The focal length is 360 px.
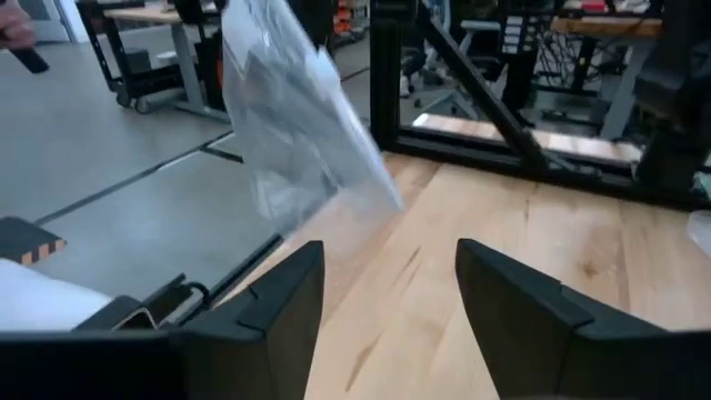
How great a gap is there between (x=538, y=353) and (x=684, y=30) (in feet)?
1.41

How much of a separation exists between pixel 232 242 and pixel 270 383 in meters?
1.70

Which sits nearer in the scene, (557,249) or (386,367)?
(386,367)

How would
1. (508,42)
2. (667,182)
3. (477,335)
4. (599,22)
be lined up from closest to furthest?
(477,335)
(667,182)
(599,22)
(508,42)

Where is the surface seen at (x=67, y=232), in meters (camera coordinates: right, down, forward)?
(-1.408, 0.169, 1.757)

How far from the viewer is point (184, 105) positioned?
3.23 m

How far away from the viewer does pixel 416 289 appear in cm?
32.8

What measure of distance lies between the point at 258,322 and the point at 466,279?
0.06 metres

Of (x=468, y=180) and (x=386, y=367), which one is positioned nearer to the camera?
(x=386, y=367)

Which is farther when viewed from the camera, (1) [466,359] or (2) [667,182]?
(2) [667,182]

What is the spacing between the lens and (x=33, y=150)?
2557 millimetres

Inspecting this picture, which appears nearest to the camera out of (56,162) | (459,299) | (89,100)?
(459,299)

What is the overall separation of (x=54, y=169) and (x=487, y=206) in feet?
9.17

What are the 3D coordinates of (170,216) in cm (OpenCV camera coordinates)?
(-94.8, 9.1, 185.9)

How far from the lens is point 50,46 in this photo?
4.78 metres

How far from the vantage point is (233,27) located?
17.8 cm

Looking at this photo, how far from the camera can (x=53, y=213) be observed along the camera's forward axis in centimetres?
188.5

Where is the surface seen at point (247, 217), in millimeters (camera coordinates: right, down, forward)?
(-543, 95, 1834)

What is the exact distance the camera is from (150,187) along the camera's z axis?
82.99 inches

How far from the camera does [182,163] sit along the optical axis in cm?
235.8

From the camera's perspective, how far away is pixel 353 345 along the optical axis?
0.919ft

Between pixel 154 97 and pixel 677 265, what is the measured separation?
12.292 ft

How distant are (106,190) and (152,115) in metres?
1.33
